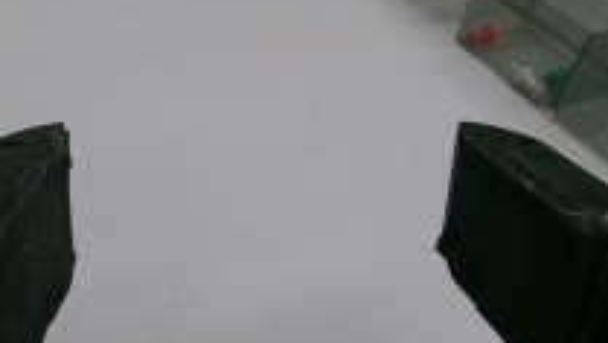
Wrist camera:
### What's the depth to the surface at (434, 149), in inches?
10.2 in, roughly.

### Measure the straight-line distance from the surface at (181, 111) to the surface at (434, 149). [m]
Best guess: 0.101 m.

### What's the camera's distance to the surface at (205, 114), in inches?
Around 9.6 in.

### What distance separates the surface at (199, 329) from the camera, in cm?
Maybe 17.6 cm.

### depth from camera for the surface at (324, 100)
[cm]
About 27.2 cm from the camera.

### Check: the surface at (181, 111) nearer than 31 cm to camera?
yes

